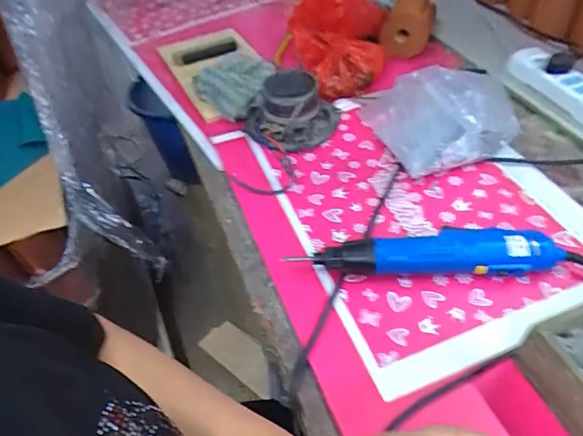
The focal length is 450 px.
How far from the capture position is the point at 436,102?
1.846ft

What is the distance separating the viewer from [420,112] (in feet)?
1.900

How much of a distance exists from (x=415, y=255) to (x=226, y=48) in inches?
22.99

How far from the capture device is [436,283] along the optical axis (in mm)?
457

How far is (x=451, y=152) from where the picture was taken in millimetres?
556

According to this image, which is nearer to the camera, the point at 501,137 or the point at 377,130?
the point at 501,137

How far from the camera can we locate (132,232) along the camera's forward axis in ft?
2.630

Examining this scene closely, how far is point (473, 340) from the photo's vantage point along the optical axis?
417 mm

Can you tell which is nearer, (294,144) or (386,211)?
(386,211)

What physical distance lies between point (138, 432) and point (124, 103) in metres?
1.339

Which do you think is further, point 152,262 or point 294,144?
point 152,262

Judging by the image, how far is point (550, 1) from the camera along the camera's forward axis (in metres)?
0.865

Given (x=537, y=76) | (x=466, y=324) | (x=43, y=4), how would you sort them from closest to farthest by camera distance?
(x=466, y=324), (x=537, y=76), (x=43, y=4)

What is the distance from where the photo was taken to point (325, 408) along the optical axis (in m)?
0.391

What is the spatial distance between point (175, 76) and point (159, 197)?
0.896 m

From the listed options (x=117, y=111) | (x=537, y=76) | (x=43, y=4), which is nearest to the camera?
(x=537, y=76)

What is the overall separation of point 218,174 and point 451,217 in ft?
0.998

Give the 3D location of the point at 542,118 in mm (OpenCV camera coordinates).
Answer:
(365, -145, 647)

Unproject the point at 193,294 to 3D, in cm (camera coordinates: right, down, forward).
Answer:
(-32.7, 25.8, 151.6)

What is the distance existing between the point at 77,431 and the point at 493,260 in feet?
1.277

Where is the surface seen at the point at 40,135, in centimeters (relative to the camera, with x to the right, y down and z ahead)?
(-42.5, -14.0, 77.1)

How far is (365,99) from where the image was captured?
0.667m

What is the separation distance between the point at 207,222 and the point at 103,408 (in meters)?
1.319
